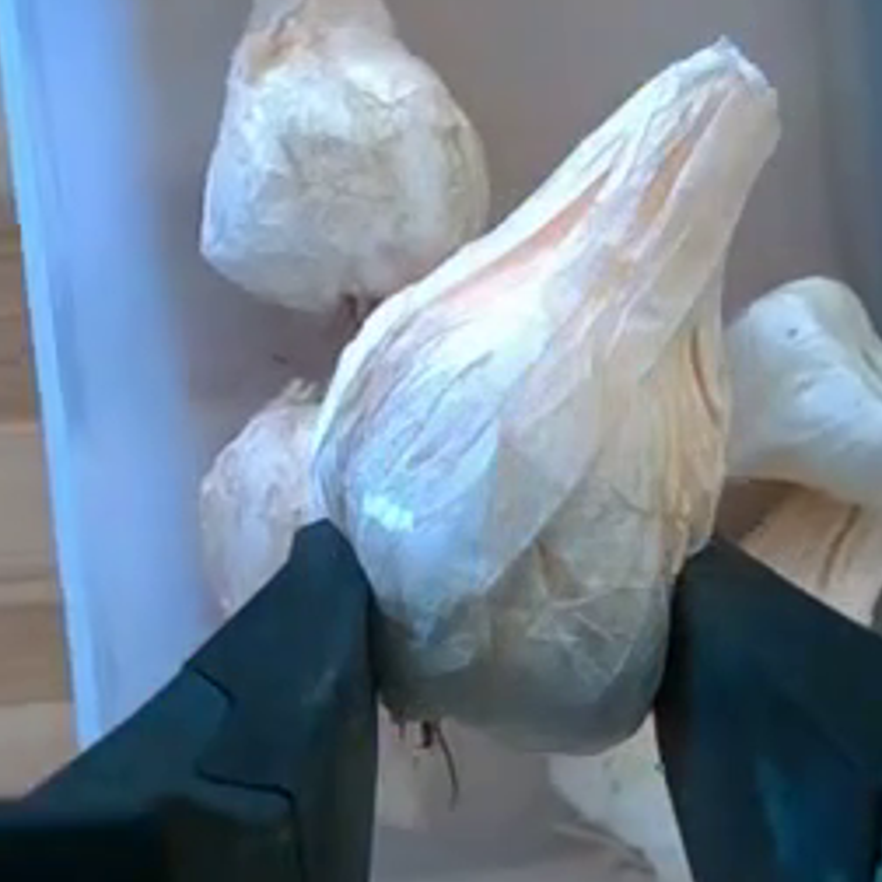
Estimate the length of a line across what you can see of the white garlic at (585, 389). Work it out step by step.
Physical size ≈ 3.5 cm
Opposite edges: (346, 353), (726, 411)
Size in the image = √((726 − 346)² + (411 − 353)²) = 384 px
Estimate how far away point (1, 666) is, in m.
0.175
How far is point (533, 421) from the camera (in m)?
0.093
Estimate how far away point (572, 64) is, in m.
0.180
